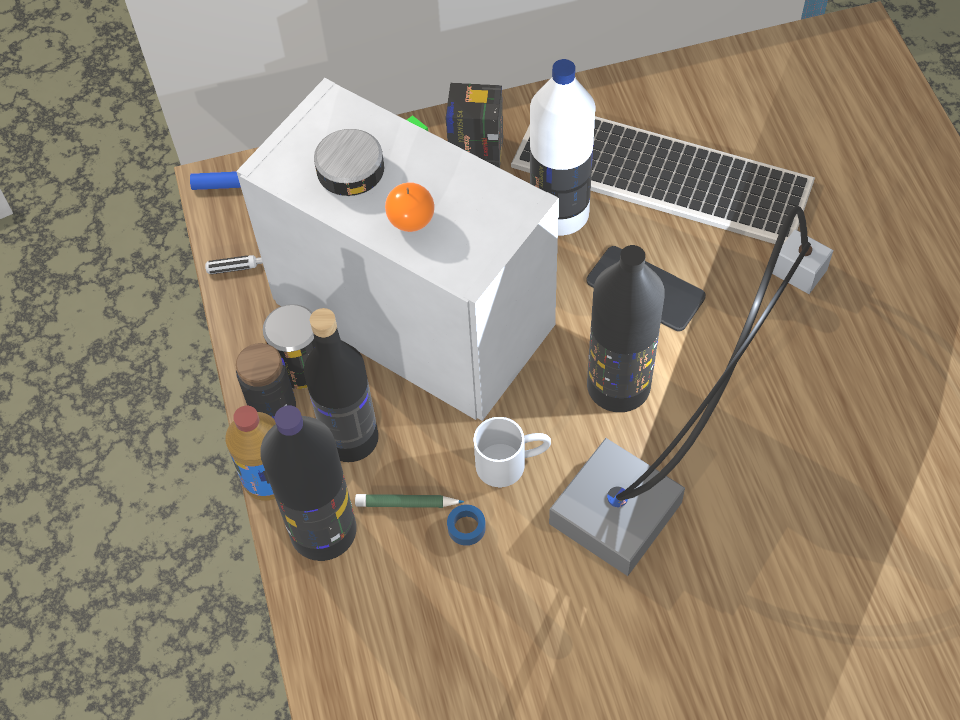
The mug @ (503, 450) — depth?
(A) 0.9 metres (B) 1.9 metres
B
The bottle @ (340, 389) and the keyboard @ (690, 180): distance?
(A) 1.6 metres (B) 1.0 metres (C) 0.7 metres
C
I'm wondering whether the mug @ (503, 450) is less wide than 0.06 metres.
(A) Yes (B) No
B
